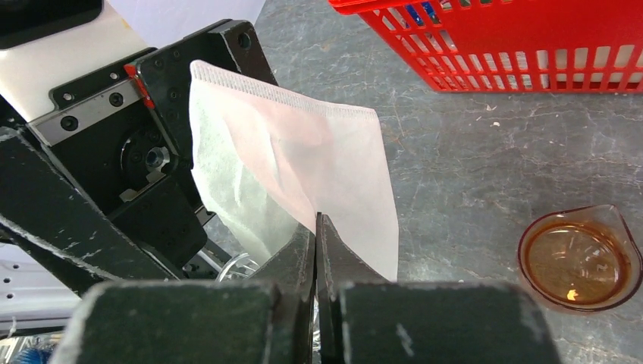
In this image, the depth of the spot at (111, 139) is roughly 14.3 centimeters.
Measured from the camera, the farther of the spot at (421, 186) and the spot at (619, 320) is the spot at (421, 186).
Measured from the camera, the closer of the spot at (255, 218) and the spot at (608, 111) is the spot at (255, 218).
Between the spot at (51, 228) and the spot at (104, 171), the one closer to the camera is the spot at (51, 228).
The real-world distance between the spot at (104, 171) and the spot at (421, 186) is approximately 38.3 centimeters.
